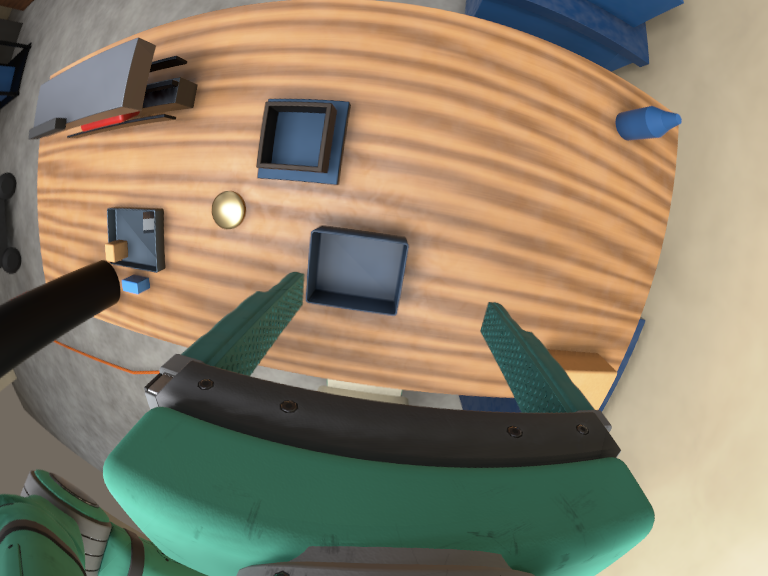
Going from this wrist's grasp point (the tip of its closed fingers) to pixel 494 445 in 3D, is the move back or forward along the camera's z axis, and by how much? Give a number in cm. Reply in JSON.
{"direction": "back", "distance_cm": 14.4}

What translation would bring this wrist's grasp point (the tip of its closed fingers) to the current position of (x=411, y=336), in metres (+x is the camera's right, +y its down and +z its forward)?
(0.044, 0.080, 0.354)

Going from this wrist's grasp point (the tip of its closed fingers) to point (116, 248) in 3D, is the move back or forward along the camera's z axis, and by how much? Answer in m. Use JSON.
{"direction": "forward", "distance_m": 0.262}

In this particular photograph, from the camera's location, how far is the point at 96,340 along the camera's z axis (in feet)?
5.33

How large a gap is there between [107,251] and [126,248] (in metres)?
0.05

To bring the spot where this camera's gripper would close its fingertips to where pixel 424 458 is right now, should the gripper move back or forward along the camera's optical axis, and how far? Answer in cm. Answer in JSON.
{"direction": "back", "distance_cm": 14.9}

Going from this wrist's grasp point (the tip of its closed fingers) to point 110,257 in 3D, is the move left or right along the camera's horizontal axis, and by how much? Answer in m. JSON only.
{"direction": "left", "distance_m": 0.601}

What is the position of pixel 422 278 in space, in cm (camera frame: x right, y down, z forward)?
(6.7, -1.7, 52.5)

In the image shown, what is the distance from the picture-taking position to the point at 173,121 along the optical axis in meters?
0.43

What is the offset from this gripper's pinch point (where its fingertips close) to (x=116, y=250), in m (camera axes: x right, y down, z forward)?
(-0.585, -0.092, 0.263)

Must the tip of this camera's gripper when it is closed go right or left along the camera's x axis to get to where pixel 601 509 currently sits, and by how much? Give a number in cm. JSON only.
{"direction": "right", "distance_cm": 4.0}

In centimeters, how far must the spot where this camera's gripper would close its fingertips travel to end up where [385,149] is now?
34.2

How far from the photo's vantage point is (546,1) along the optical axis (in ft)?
1.91

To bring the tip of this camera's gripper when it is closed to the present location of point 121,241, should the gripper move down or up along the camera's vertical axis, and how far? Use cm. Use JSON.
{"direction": "up", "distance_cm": 11.3}

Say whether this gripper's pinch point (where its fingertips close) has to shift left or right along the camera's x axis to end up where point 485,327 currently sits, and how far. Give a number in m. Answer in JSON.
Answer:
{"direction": "right", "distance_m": 0.063}

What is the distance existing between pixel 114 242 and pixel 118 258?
0.123ft

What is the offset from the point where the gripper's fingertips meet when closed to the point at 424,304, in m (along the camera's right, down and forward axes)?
(0.065, 0.019, 0.333)

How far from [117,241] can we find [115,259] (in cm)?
4.4

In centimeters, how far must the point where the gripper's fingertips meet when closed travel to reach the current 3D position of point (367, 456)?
15.2

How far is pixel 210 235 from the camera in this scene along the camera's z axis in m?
0.51
